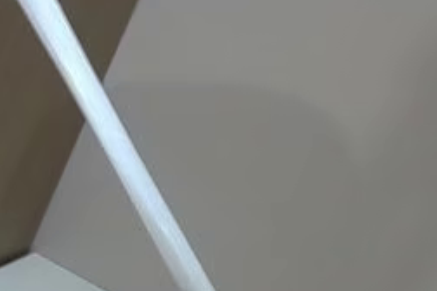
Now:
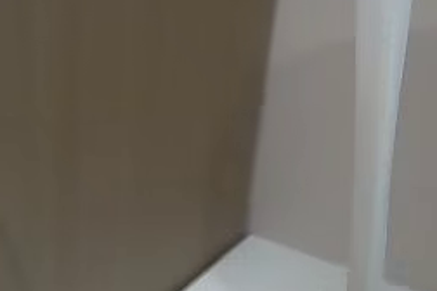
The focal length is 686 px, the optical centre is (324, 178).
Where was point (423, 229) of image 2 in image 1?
[217, 271]
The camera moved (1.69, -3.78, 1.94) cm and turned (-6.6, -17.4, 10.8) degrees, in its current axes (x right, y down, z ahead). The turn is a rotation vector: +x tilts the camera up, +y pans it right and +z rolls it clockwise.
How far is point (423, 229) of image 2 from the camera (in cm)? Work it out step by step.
In image 1: (217, 271)
Lens distortion: small
With the camera's turn undone = (217, 271) rotated by (6.6, 17.4, -10.8) degrees = (438, 190)
Shift in y = 190 - 229 = -39 px
Pixels from centre = 190 - 178 = 12 px
Depth = (focal length × move down - pixels from centre × move ahead) / shift = (686 × (-3.78) - 12 × 1.94) / (-39) = (-2593.08 - 23.28) / (-39) = -2616.36 / (-39) = 67.1 cm
